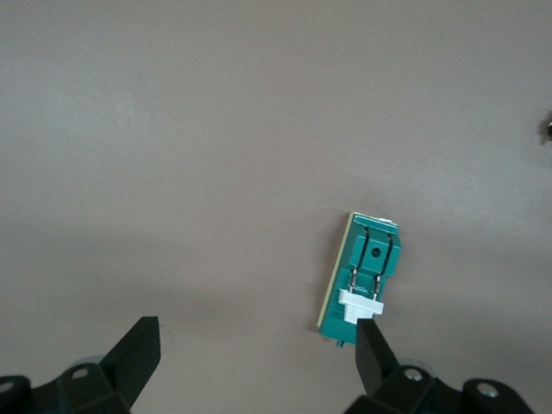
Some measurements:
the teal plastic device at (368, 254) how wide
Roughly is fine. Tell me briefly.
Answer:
2 inches or so.
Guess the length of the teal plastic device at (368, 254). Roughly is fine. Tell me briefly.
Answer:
close to 5 inches
